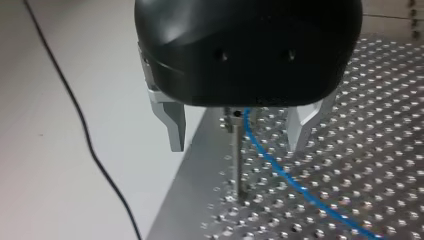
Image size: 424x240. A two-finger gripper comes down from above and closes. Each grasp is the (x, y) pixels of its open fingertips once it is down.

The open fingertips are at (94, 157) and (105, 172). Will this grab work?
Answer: No

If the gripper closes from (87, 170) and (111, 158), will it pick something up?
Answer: Yes

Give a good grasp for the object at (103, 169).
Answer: [[89, 171], [111, 160]]

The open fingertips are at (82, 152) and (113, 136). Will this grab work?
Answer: No

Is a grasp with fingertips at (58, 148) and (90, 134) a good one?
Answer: No

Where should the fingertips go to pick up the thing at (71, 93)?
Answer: [[65, 103], [83, 95]]

